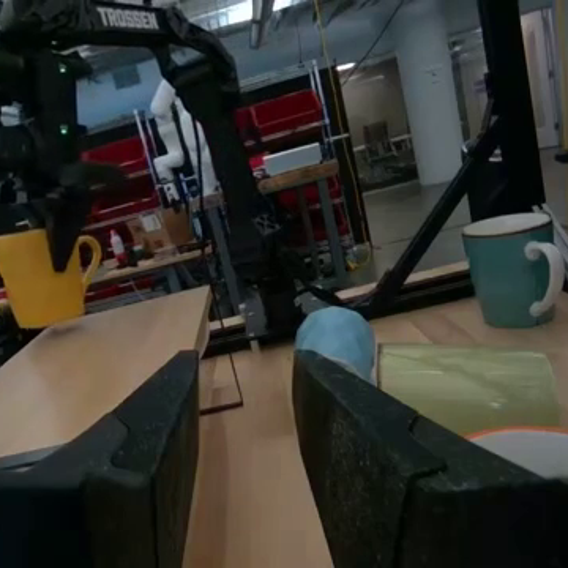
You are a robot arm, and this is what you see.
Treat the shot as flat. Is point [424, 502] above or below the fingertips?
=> Below
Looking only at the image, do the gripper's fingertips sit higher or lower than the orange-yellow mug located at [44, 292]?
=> Lower
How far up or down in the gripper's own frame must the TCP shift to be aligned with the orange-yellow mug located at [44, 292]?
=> Down by 4.9in
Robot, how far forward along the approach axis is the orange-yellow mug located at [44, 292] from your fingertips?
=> 15.3in
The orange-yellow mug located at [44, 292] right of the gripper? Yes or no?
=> No
